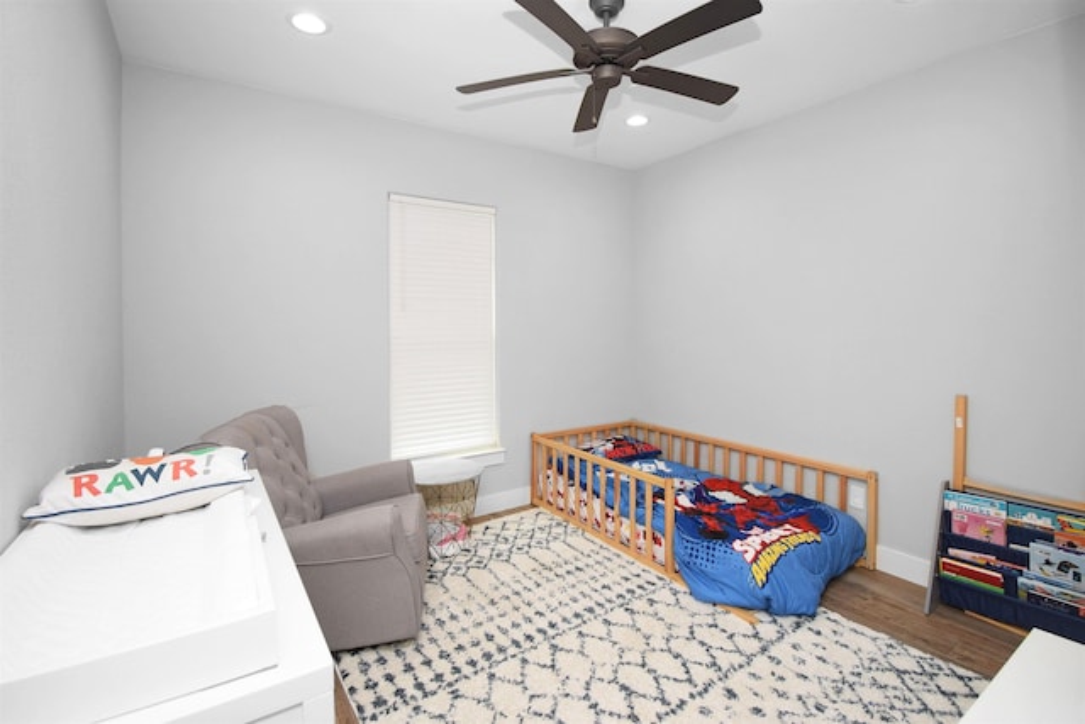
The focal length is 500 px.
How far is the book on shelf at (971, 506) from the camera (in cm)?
226.4
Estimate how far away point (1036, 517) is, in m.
2.110
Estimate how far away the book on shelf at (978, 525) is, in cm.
224.2
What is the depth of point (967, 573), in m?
2.232
